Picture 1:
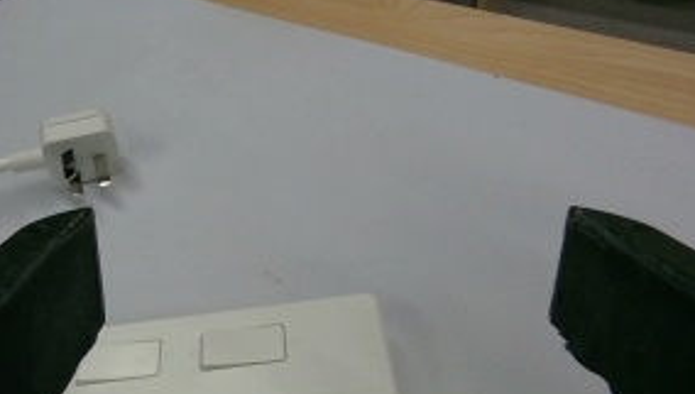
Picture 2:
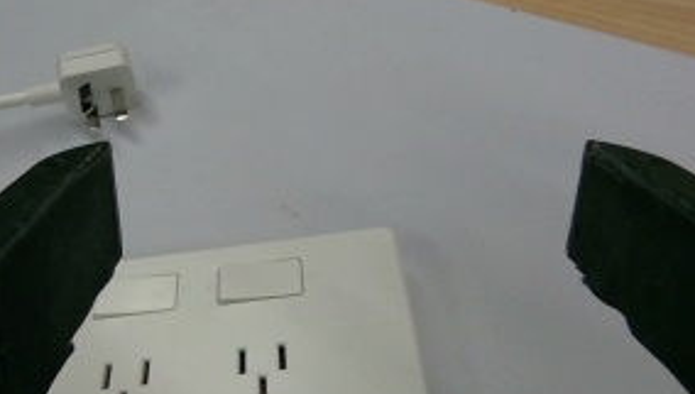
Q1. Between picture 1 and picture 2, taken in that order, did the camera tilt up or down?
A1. Down

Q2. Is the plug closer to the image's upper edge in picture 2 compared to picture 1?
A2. Yes

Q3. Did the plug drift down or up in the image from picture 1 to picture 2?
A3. Up

